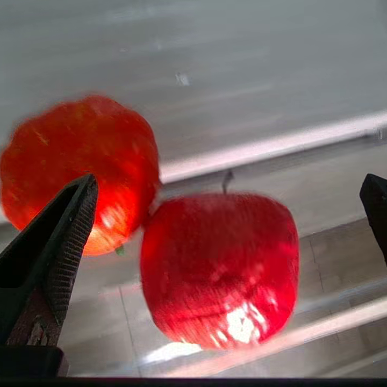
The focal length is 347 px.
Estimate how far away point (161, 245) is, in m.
0.150
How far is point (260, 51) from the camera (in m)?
0.246
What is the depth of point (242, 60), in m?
0.246
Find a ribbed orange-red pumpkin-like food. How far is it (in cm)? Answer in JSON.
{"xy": [77, 161], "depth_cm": 15.3}
